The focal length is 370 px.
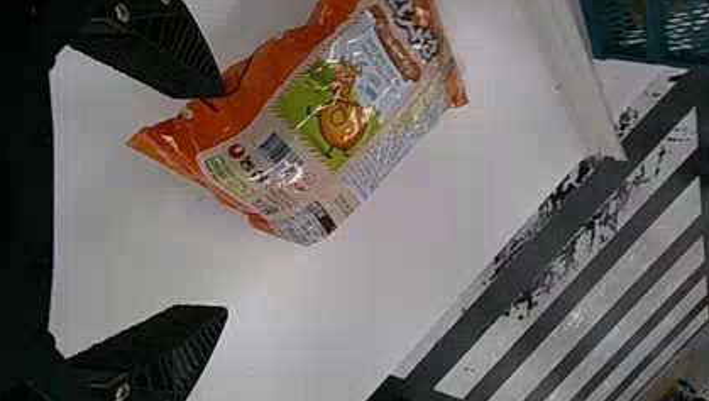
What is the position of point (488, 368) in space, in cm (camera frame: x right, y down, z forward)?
(88.1, 110.6, 239.6)

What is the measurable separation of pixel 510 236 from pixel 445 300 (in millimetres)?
131

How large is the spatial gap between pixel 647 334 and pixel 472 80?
4552mm

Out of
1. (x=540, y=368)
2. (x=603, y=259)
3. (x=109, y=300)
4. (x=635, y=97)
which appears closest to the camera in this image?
(x=109, y=300)

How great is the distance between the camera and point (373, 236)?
411mm

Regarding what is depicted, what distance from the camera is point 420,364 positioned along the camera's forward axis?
6.613ft

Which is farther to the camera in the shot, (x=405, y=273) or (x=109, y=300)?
(x=405, y=273)

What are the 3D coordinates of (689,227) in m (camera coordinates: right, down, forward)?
(2.673, 0.216, 2.861)

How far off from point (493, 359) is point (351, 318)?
2309 millimetres

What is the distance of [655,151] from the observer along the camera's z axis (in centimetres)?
210.2

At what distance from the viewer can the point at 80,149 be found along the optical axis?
25.6cm

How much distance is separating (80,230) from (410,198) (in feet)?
0.99

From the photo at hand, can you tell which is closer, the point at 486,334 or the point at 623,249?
the point at 486,334

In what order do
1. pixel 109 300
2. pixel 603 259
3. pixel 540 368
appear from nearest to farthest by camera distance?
pixel 109 300, pixel 603 259, pixel 540 368

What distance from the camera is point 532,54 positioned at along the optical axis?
393 millimetres

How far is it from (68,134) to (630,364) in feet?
16.66

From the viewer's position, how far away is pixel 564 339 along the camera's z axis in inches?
108.05

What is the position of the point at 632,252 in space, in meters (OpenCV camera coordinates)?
(2.006, 0.380, 2.599)

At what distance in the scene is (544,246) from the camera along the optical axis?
2.02 meters

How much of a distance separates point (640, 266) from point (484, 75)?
3.23m

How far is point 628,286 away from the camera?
2.85 meters

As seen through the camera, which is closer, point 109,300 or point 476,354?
point 109,300

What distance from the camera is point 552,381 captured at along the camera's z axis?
9.981 feet
